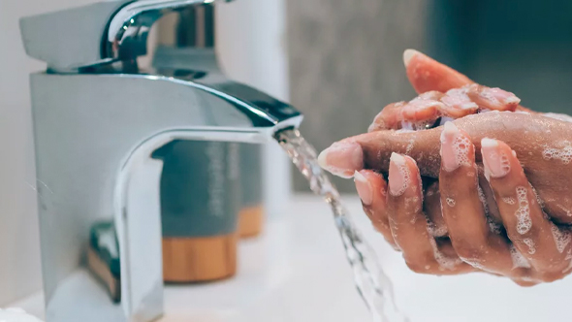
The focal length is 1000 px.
Query: Tell me how far into the scene the wooden dispenser base seen at (200, 258) sits, measured from the camera.
Result: around 0.756m
